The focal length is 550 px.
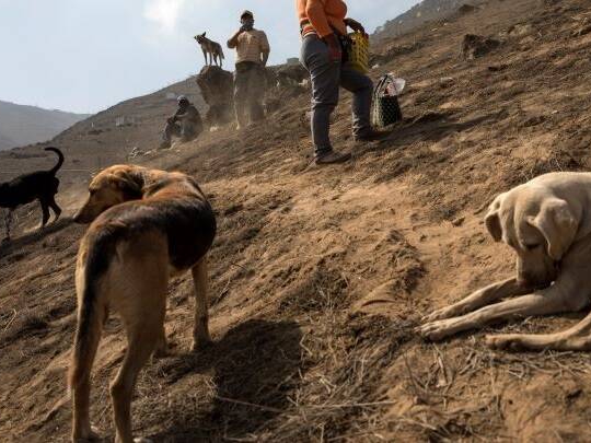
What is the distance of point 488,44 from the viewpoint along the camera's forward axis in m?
10.6

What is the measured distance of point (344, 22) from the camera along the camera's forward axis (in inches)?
265

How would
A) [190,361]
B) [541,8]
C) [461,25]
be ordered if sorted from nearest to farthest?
[190,361] < [541,8] < [461,25]

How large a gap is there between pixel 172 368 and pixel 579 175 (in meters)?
2.73

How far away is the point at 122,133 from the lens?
30.2 meters

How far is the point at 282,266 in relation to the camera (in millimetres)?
4473

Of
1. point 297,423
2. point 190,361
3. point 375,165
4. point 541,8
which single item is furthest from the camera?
point 541,8

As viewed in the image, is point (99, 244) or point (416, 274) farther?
point (416, 274)

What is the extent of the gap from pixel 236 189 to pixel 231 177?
1053mm

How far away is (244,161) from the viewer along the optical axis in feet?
30.0

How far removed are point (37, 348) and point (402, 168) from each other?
150 inches

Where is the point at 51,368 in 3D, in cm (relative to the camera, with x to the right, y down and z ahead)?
(-188, 114, 429)

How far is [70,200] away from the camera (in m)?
12.8

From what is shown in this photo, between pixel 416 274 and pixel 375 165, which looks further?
pixel 375 165

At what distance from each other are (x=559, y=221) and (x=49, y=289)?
17.4 feet

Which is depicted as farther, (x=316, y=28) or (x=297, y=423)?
(x=316, y=28)

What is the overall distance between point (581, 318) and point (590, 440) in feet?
3.00

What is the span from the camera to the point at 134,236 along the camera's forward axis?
2.96m

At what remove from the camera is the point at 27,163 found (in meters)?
23.5

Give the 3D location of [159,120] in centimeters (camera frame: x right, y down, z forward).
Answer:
(-815, -602, 3312)

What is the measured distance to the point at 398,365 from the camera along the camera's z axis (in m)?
2.76

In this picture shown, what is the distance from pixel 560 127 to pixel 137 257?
4.06 m

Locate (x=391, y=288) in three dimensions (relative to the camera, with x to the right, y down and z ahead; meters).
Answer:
(0.62, 0.43, 3.57)
